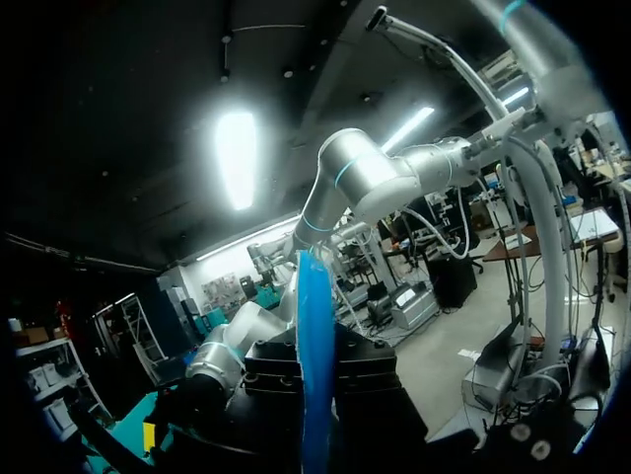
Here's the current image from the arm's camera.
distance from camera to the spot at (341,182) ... 37 centimetres
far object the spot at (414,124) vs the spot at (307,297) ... the spot at (414,124)
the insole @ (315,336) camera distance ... 8 centimetres
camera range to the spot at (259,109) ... 200 centimetres
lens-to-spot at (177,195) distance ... 274 centimetres
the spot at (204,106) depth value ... 156 centimetres
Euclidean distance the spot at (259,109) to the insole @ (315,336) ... 262 centimetres
